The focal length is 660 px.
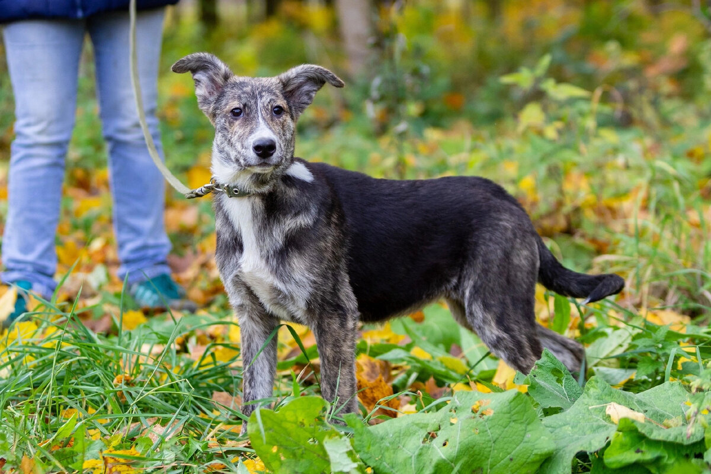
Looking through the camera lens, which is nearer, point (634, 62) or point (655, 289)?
point (655, 289)

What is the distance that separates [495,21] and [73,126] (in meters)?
12.3

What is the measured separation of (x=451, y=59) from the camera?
1214 cm

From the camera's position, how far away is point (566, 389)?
264 centimetres

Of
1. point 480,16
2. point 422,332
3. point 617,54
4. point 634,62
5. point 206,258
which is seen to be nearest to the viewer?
point 422,332

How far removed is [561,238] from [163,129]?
559 cm

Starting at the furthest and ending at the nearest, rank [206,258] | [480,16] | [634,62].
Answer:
[480,16], [634,62], [206,258]

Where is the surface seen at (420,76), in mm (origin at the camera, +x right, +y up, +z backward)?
(568, 1406, -5812)

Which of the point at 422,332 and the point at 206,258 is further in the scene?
the point at 206,258

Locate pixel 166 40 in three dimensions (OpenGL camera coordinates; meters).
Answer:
(-4.19, 4.37, -14.74)

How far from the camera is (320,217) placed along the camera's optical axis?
3.01 metres

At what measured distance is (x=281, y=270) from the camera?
291cm

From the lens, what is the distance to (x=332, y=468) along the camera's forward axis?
7.21 feet

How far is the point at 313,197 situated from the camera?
9.96 ft

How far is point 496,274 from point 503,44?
9.73 metres

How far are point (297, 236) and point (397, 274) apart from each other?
0.56 metres

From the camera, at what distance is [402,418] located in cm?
236

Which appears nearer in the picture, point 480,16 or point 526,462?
point 526,462

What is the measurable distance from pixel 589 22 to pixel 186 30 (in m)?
8.56

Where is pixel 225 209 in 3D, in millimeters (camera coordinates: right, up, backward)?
(-603, 129, -3076)

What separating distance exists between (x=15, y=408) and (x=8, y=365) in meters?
0.32

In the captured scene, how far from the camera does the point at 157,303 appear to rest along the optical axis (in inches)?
176

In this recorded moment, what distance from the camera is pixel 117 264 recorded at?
554 cm
